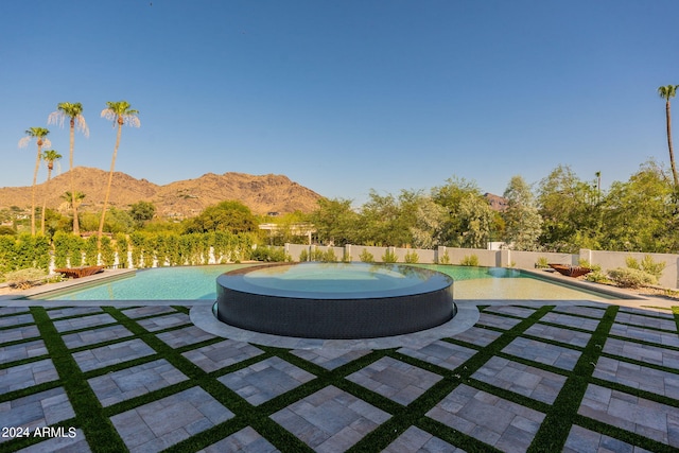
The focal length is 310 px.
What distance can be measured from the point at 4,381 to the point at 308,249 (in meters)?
17.0

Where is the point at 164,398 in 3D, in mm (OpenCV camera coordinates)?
(-2010, 1980, 3607)

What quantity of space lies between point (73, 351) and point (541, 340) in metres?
7.86

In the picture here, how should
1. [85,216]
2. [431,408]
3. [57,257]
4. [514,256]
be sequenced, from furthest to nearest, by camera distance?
[85,216], [514,256], [57,257], [431,408]

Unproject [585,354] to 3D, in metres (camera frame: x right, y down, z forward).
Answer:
(3.91, 2.04, 4.99)

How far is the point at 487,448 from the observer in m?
2.82

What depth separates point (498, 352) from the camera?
5.02 metres

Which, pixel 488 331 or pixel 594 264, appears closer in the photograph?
pixel 488 331

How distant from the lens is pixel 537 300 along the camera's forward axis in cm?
855

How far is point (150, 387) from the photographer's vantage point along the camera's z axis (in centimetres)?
384

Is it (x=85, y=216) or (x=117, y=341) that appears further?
(x=85, y=216)

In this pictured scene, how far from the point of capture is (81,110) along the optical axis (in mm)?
22000

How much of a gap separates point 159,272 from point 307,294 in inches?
502

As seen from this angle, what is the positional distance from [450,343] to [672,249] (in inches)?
709

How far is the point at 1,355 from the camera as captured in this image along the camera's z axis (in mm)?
4781

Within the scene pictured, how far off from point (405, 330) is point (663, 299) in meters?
8.52

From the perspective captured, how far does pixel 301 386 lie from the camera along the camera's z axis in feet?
12.8

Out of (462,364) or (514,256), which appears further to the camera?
(514,256)

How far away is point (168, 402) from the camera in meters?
3.52

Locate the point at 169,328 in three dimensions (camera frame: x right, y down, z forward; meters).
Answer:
(-3.31, 1.98, 6.09)

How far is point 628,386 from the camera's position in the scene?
4.00 m

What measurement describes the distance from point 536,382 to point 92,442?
16.2ft

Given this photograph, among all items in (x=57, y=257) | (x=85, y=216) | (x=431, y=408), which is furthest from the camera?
(x=85, y=216)
